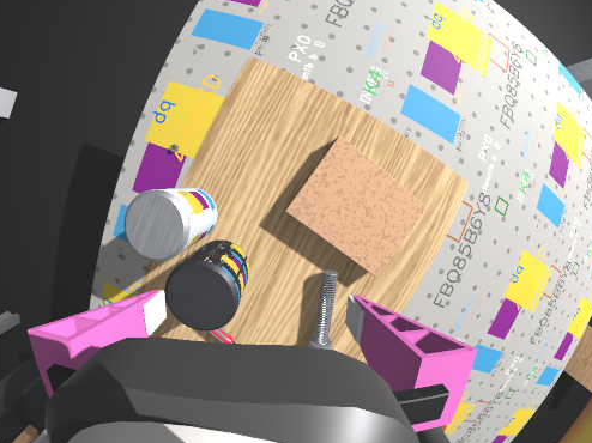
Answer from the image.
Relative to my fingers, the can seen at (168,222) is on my left.
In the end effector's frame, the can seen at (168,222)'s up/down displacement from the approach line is 4 centimetres up.
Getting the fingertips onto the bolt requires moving 8 centimetres to the right, 8 centimetres down and 19 centimetres forward.
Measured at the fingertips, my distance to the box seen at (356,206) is 21 centimetres.
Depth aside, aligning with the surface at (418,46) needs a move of 22 centimetres to the right and 29 centimetres up.
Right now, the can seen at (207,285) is 12 centimetres from the gripper tips.
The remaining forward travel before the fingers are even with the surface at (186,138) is 21 centimetres.
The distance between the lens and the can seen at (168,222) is 24 centimetres.
